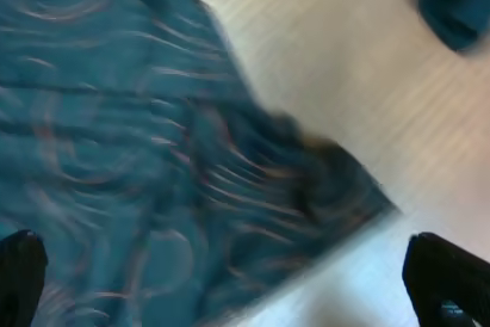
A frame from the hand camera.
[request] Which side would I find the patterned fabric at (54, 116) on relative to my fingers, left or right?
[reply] left
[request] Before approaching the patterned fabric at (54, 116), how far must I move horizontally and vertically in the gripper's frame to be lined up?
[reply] left by 137 mm / down by 61 mm
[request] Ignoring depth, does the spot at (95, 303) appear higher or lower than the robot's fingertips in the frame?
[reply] lower
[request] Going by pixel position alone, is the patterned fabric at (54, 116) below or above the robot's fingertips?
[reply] above
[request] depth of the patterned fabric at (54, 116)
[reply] 308 mm
